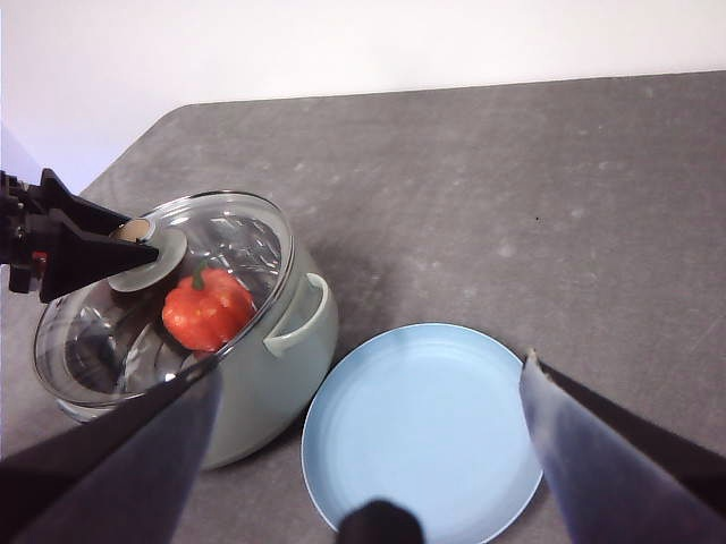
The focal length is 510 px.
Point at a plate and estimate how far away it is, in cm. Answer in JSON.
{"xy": [425, 431], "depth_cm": 42.6}
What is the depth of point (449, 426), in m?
0.42
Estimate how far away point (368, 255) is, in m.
0.59
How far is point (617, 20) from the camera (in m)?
0.64
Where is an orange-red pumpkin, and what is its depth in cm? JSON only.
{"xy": [207, 308], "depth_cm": 46.3}
